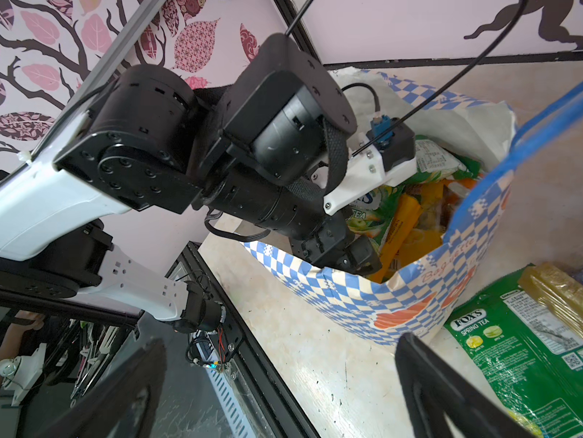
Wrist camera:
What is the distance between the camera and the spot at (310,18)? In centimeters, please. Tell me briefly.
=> From the viewpoint of this photo, the spot at (310,18) is 72.8 cm away.
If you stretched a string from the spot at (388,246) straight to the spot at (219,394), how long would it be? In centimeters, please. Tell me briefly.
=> From the spot at (388,246) to the spot at (219,394) it is 44.8 cm.
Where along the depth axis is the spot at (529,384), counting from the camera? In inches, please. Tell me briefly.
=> Looking through the camera, the spot at (529,384) is about 11.1 in away.
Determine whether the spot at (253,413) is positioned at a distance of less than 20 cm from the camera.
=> No
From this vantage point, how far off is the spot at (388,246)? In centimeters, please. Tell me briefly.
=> The range from the camera to the spot at (388,246) is 33.6 cm.
